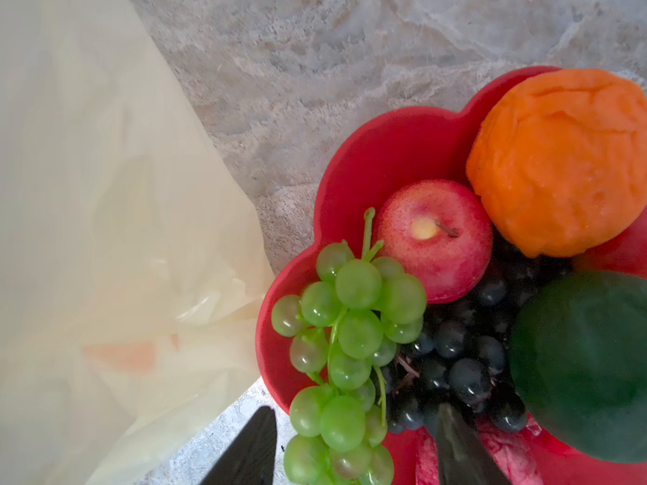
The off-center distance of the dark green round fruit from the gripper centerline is 9.5 cm right.
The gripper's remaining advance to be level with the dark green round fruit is 1.8 cm.
